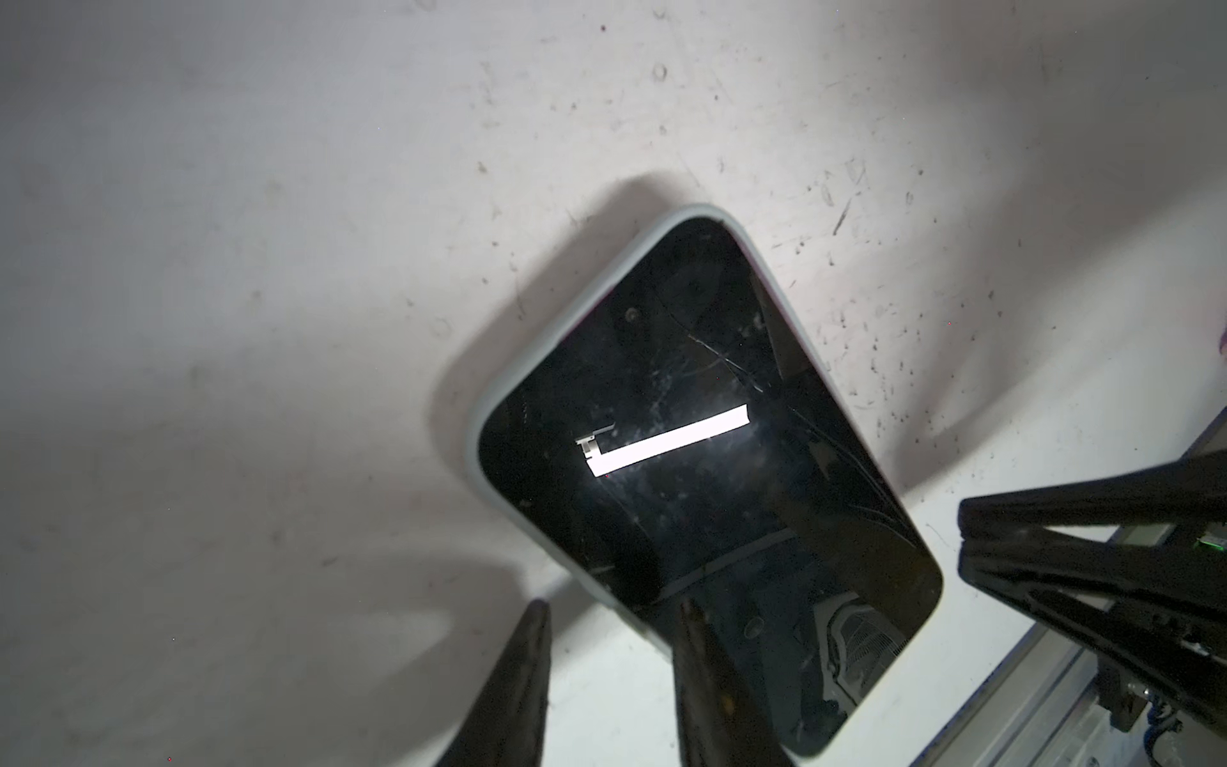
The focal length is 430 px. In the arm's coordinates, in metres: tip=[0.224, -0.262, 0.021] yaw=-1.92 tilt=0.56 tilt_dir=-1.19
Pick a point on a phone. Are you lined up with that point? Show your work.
Phone: pixel (666, 445)
Spot straight below the gripper: (584, 591)
Error right in the image ≈ 0.014 m
Error up in the image ≈ 0.036 m
Image right, in the arm's axes = (cos(yaw), sin(yaw)) = (cos(-1.92), sin(-1.92)) = (-0.342, -0.940)
Image up, in the arm's axes = (-sin(yaw), cos(yaw)) = (0.940, -0.342)
Move = error right · image right + error up · image up = 0.014 · (-0.342, -0.940) + 0.036 · (0.940, -0.342) = (0.029, -0.025) m
New position = tip + move = (0.224, -0.262) + (0.029, -0.025) = (0.253, -0.287) m
Distance to move = √(0.029² + (-0.025)²) = 0.038 m
Lined up (within 0.02 m)? 0.038 ≥ 0.02, so no
